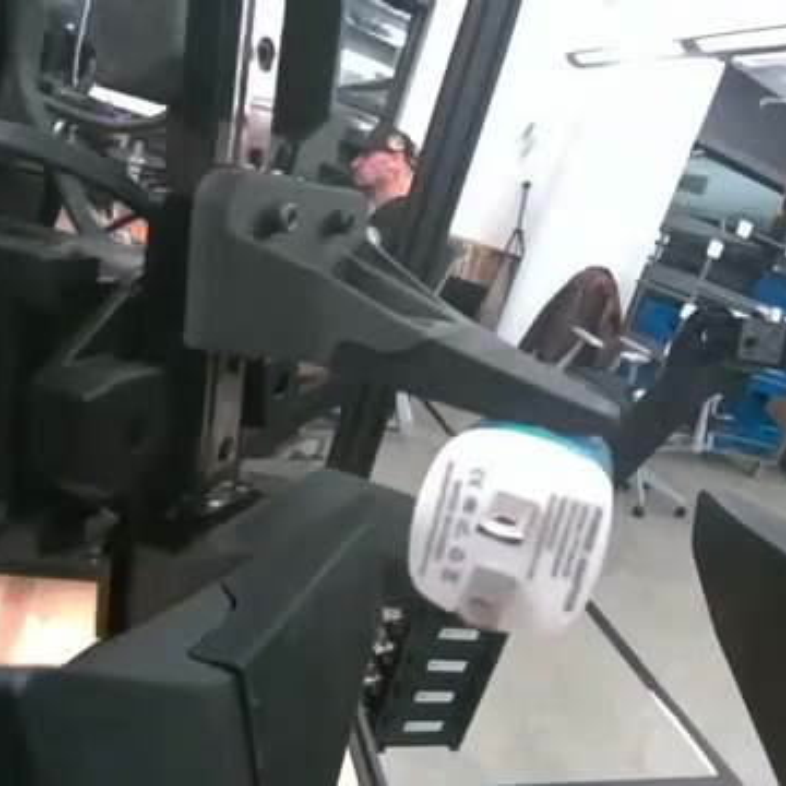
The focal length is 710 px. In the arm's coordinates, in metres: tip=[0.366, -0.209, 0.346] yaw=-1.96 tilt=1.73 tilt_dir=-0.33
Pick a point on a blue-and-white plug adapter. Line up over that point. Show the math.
Blue-and-white plug adapter: at (511, 514)
Where the gripper would land: (518, 606)
Error right in the picture ≈ -0.004 m
Error up in the picture ≈ 0.008 m
Picture right, in the arm's axes = (cos(yaw), sin(yaw)) = (cos(-1.96), sin(-1.96)) = (-0.379, -0.925)
Picture up, in the arm's axes = (-sin(yaw), cos(yaw)) = (0.925, -0.379)
Move = error right * picture right + error up * picture up = -0.004 * (-0.379, -0.925) + 0.008 * (0.925, -0.379) = (0.009, 0.001) m
New position = tip + move = (0.366, -0.209) + (0.009, 0.001) = (0.375, -0.208) m
Distance to move = sqrt(0.009^2 + 0.001^2) = 0.009 m
Lined up already (within 0.02 m)? 0.009 < 0.02, so yes
